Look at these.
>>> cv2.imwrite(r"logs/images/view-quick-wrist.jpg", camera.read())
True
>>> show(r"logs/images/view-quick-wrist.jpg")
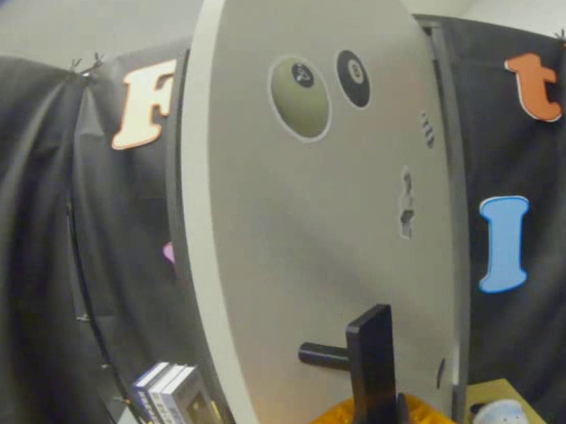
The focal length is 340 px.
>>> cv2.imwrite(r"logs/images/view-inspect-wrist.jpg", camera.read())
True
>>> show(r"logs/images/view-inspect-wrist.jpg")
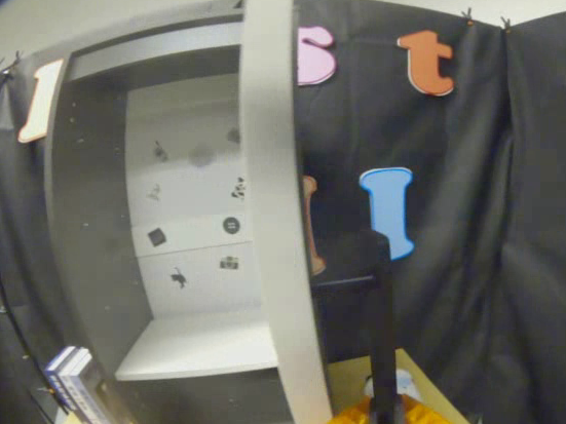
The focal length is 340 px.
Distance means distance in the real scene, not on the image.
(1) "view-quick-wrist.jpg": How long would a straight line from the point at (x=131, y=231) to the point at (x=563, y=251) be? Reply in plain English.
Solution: Looks like 129.5 centimetres.
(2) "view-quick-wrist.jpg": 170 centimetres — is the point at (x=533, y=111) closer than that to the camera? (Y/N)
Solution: Y
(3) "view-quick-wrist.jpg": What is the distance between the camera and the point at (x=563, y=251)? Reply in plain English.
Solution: 76.7 centimetres, roughly.
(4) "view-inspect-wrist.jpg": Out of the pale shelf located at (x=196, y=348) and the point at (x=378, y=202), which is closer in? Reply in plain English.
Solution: The pale shelf located at (x=196, y=348), it seems.
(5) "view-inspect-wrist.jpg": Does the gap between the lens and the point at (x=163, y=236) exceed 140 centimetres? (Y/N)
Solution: N
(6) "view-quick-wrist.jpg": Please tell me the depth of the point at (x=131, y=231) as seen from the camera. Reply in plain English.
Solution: Estimated at 89.8 centimetres.
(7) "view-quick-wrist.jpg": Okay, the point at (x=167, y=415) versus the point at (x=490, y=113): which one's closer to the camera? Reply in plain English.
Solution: The point at (x=167, y=415) is nearer the lens.
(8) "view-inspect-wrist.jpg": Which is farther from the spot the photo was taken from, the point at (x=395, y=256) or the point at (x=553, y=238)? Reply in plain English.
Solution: The point at (x=395, y=256), I'd say.
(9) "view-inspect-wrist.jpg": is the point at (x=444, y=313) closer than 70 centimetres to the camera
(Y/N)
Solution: N
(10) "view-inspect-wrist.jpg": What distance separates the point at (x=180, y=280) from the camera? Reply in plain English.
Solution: 76.3 centimetres, roughly.
